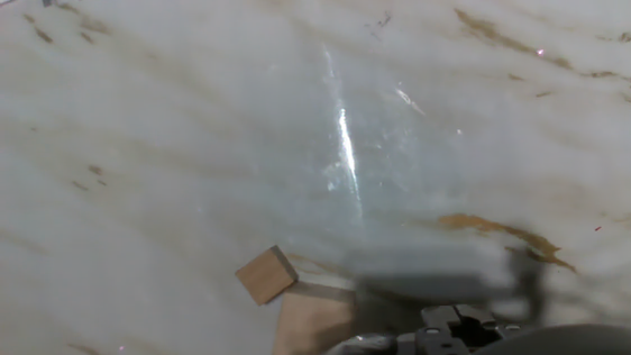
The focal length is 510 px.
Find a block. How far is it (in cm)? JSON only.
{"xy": [267, 275], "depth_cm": 35.4}
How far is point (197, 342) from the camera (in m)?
0.381
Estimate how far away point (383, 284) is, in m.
0.384
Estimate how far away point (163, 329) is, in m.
0.380
